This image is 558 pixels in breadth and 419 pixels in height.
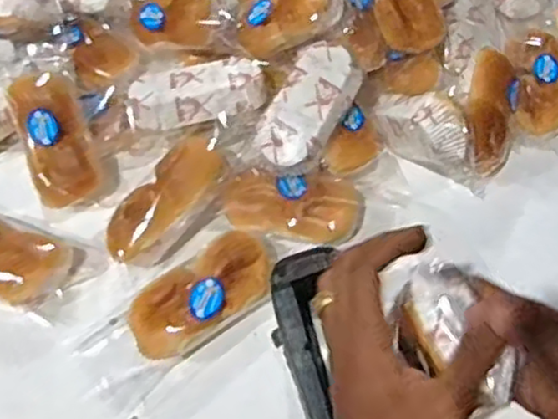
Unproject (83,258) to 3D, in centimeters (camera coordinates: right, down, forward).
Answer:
(-19.3, 4.5, 74.7)

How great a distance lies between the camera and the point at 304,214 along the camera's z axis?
678 mm

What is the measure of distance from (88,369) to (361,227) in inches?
11.38

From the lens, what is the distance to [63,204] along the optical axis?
76.0cm

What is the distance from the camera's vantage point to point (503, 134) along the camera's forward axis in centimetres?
67.3

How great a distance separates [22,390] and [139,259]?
150 millimetres

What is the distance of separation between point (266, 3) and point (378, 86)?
15.8 cm

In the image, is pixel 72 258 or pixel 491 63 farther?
pixel 72 258

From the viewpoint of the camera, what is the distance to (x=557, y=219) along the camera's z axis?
2.181ft

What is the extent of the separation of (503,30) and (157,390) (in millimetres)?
547

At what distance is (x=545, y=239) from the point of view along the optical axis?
25.93 inches

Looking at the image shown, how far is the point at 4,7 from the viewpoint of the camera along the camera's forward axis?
0.80 metres

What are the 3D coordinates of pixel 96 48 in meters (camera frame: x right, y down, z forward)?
(-0.214, -0.199, 0.840)

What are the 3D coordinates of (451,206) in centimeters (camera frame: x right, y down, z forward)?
(18.5, -0.3, 69.1)

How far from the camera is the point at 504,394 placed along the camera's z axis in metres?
0.35

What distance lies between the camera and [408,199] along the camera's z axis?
702 millimetres

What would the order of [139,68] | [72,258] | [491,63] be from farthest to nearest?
1. [139,68]
2. [72,258]
3. [491,63]

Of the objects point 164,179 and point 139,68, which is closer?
point 164,179

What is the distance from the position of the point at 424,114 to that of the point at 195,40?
11.60 inches

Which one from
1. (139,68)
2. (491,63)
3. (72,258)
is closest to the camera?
(491,63)

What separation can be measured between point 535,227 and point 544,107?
13.2 cm

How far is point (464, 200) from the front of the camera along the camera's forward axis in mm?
691
